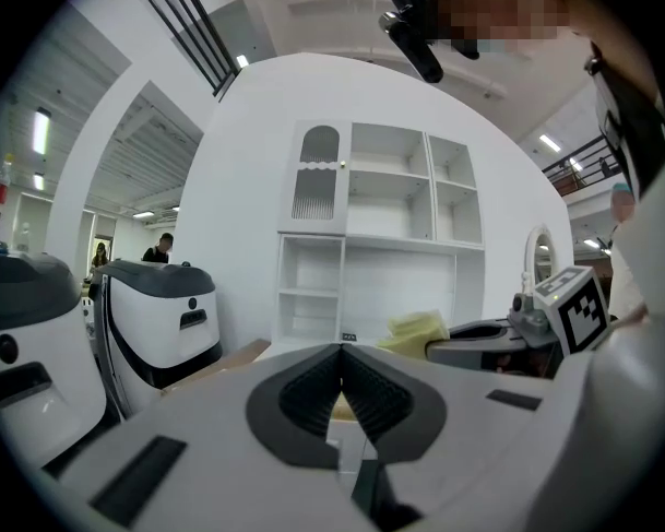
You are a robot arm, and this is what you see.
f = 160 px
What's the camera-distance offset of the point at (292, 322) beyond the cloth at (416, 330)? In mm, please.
The point at (292, 322) is farther by 721 mm.
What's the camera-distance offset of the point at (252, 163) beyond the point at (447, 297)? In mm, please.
The point at (252, 163) is farther by 162 mm.
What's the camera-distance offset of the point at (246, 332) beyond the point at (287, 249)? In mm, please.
The point at (246, 332) is farther by 218 mm.
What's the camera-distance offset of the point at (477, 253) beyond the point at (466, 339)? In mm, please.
The point at (477, 253) is farther by 529 mm.
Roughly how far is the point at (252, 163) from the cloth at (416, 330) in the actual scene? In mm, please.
About 1385 mm, straight-line.
